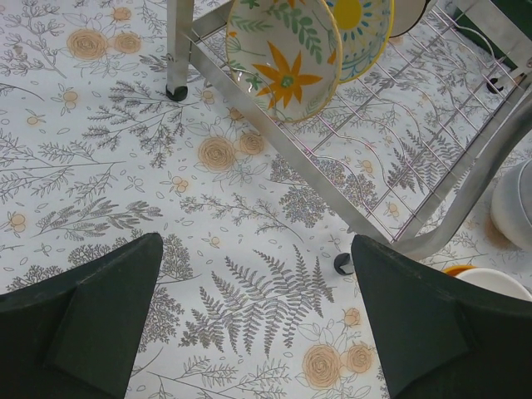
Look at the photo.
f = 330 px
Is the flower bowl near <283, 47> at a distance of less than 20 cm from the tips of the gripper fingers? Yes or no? no
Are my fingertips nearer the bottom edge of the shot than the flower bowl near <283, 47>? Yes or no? yes
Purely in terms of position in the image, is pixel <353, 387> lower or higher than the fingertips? lower
